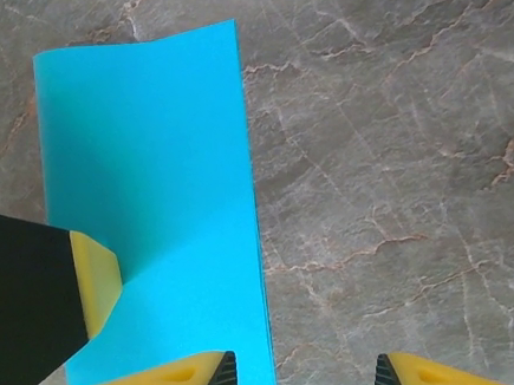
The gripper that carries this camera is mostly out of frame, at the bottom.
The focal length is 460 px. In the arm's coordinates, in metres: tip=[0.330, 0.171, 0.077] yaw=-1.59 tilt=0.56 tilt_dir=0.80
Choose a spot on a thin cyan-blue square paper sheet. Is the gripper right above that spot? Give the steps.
Thin cyan-blue square paper sheet: pixel (143, 124)
Going straight down, the gripper lands at: (385, 292)
Gap right in the image ≈ -0.095 m
Gap up in the image ≈ 0.057 m
Image right, in the arm's axes = (cos(yaw), sin(yaw)) = (cos(-1.59), sin(-1.59)) = (-0.019, -1.000)
Image up, in the arm's axes = (-sin(yaw), cos(yaw)) = (1.000, -0.019)
Move = gap right · image right + gap up · image up = -0.095 · (-0.019, -1.000) + 0.057 · (1.000, -0.019) = (0.059, 0.094) m
Target = tip + move = (0.330, 0.171) + (0.059, 0.094) = (0.389, 0.265) m
Length of the move = √(0.059² + 0.094²) = 0.111 m
Lined up (within 0.02 m)? 0.111 ≥ 0.02, so no
